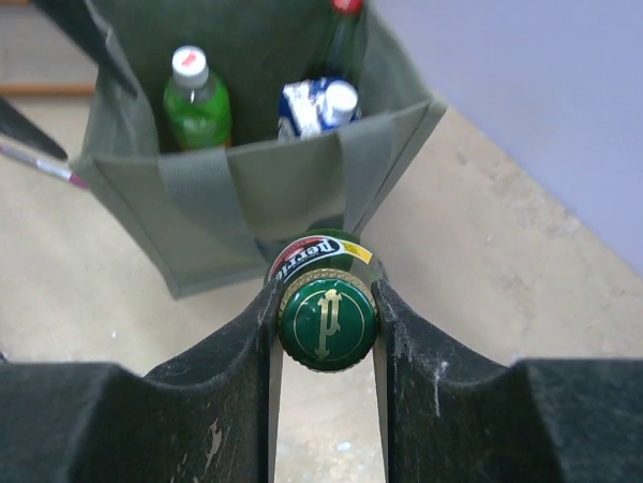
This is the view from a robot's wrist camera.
Of point column 146, row 157 and point column 352, row 352, which has the smaller depth?
point column 352, row 352
What's the distance to point column 562, row 116 from the camera position, in m?
0.579 metres
Can you estimate how far point column 158, row 313 is from point column 352, row 352, in m?
0.478 metres
Could you check which is nearer to the camera, point column 158, row 313 or point column 3, row 69?
point column 158, row 313
Estimate depth: point column 144, row 105. I need it in m.
0.332 metres
